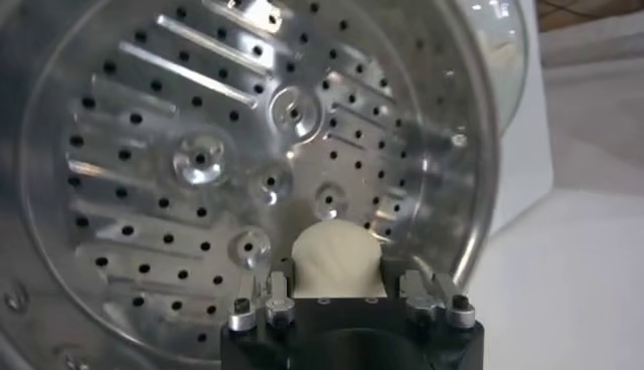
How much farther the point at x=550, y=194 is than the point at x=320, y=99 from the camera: 38.0 cm.
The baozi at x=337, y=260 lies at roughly 21.8 cm from the camera.
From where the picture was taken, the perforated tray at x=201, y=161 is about 22.1 cm away.
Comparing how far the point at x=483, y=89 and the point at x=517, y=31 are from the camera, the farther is the point at x=517, y=31.
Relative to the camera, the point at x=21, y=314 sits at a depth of 16.8 cm.
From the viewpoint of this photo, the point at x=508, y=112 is 54.5 cm away.
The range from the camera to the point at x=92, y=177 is 19.4 cm.
